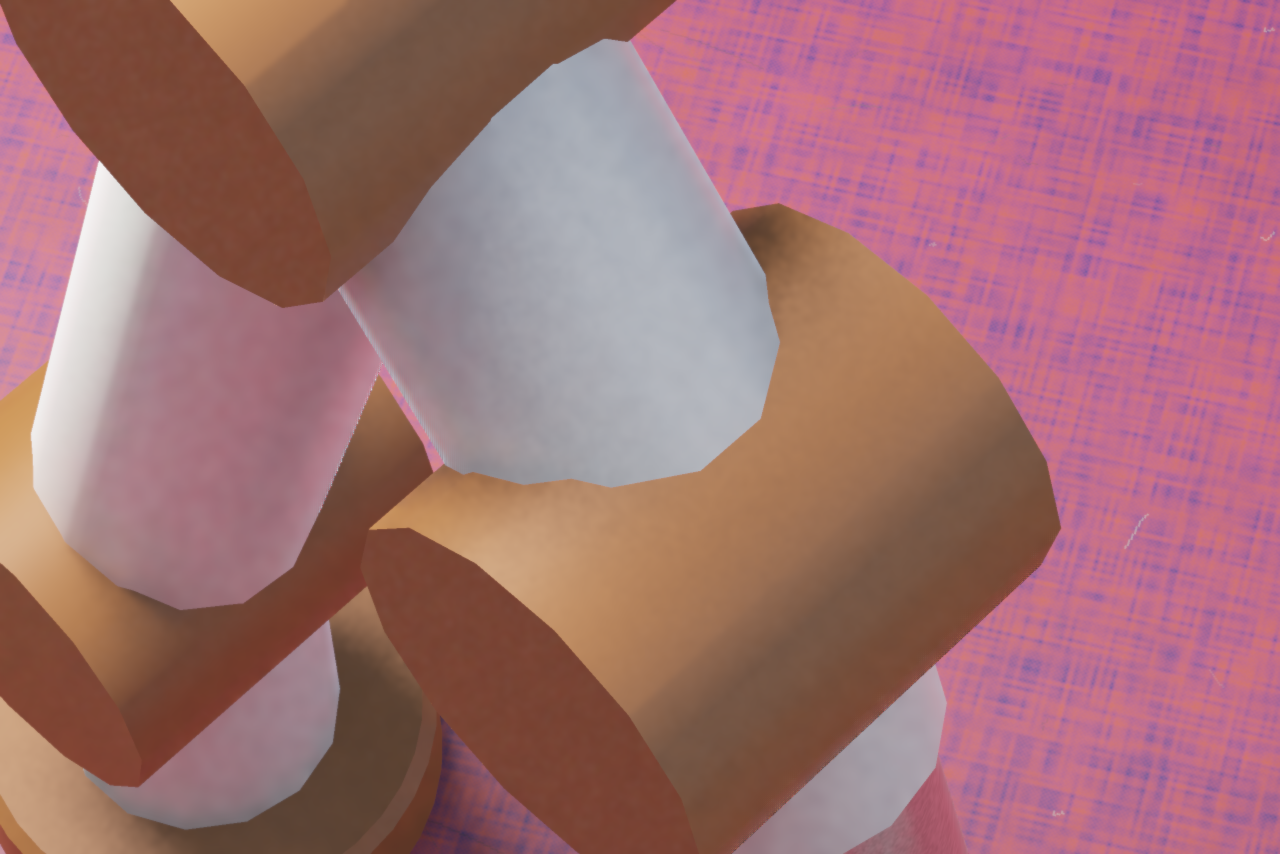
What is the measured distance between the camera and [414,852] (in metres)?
1.652

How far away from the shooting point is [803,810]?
1233 mm

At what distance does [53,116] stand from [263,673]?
1.051ft

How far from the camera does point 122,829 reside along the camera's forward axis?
1.619 metres

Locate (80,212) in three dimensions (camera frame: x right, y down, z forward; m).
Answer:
(-0.180, -0.069, 1.772)

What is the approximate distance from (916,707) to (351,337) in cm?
16.4

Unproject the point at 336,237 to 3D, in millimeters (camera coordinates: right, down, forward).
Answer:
(-62, -39, 1124)

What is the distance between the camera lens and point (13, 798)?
63.99 inches

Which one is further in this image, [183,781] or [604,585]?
[183,781]

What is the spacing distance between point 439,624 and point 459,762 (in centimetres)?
46.1

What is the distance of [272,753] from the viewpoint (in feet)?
5.237

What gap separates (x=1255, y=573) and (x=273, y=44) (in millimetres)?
658

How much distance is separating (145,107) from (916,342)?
0.576 feet

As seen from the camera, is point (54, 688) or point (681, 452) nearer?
point (681, 452)

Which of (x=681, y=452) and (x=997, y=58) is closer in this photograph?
(x=681, y=452)

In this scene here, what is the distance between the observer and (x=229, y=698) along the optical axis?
1524mm

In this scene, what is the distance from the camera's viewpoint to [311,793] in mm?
1623

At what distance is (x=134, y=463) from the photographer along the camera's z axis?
1.388 m

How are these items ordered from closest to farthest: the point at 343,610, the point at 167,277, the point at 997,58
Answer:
the point at 167,277, the point at 343,610, the point at 997,58

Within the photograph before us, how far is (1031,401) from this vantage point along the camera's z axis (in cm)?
172.6

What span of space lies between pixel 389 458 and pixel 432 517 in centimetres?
33.5

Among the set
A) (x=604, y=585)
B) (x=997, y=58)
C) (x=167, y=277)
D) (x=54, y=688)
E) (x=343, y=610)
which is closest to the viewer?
(x=604, y=585)

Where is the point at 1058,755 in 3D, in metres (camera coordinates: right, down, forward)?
(0.126, 0.099, 1.662)
